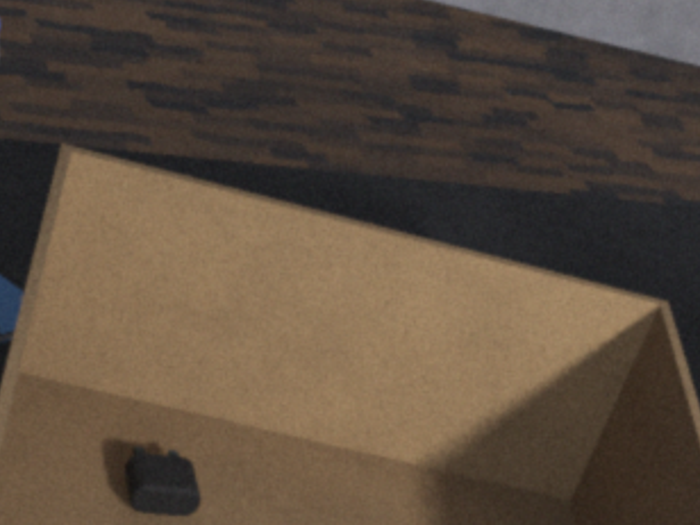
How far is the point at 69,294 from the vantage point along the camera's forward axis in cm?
119.3

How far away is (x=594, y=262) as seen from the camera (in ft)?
5.285

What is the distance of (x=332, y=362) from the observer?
1.222 m

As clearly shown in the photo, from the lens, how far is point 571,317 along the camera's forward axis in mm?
1207

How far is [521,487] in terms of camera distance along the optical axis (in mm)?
1277

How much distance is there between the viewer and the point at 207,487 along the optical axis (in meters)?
1.177

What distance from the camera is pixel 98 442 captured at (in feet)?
3.884

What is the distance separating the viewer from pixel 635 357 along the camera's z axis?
48.19 inches
